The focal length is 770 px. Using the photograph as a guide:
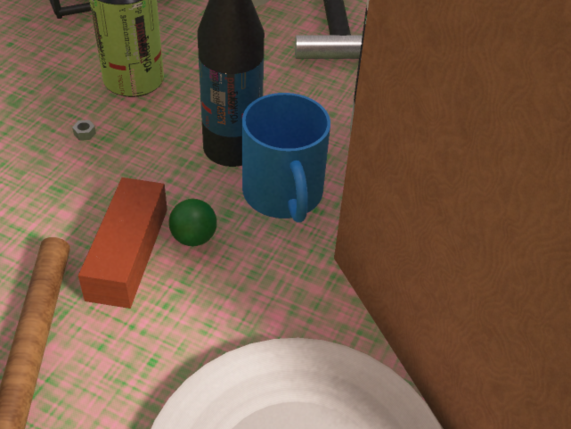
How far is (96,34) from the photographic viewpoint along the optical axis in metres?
0.79

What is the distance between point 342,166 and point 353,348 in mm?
215

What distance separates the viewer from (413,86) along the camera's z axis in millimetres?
482

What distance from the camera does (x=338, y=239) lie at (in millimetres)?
674

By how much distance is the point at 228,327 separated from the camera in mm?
645

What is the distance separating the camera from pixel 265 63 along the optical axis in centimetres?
89.0

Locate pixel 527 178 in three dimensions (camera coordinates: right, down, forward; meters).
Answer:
(0.128, -0.019, 0.402)

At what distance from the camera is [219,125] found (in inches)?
28.95

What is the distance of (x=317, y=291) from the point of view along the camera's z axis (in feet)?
2.21

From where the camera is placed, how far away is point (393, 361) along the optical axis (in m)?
0.63

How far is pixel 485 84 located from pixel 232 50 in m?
0.31

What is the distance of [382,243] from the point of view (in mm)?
593

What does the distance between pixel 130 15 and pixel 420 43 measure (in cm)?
39.3

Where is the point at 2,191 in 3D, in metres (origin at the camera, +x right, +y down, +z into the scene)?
(-0.268, -0.022, 0.738)

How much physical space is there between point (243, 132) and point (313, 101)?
74 mm

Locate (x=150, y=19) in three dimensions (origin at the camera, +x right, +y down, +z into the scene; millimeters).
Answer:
(-136, -196, 779)

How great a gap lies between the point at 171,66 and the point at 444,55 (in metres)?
0.50
